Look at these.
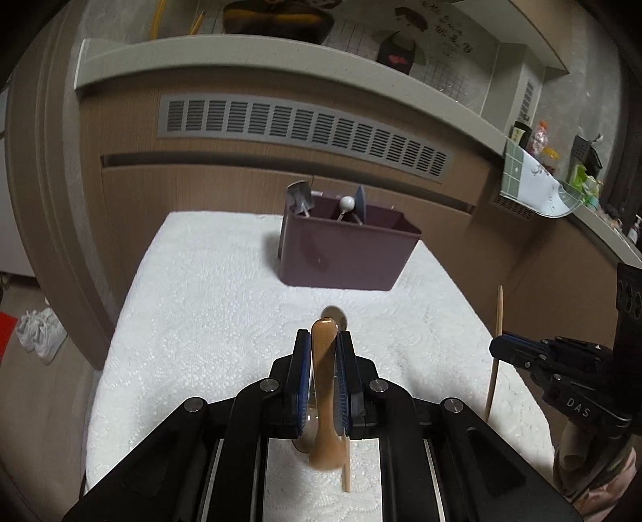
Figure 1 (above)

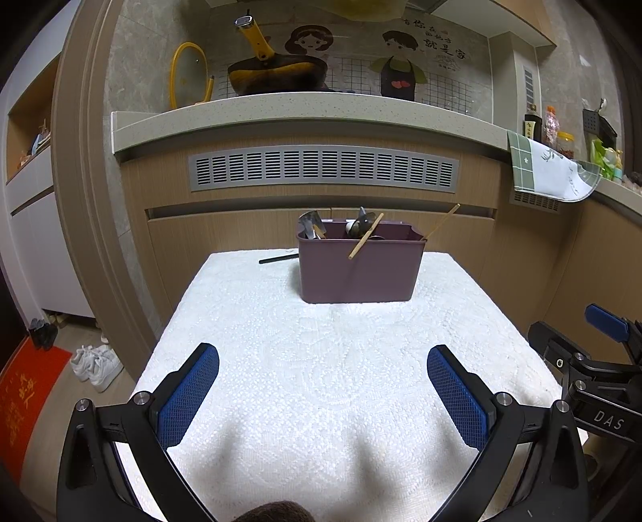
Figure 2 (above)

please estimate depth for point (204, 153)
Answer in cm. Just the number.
42.1
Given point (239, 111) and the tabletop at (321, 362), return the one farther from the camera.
point (239, 111)
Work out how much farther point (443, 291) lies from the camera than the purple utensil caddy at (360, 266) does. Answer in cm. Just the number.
5.6
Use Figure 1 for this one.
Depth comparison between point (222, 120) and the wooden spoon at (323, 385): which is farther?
point (222, 120)
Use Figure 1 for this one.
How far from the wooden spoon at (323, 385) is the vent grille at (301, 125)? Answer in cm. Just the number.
39.6
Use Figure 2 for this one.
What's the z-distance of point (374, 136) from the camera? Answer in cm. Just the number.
42.9
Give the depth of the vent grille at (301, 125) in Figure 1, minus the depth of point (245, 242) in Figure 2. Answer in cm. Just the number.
-15.7
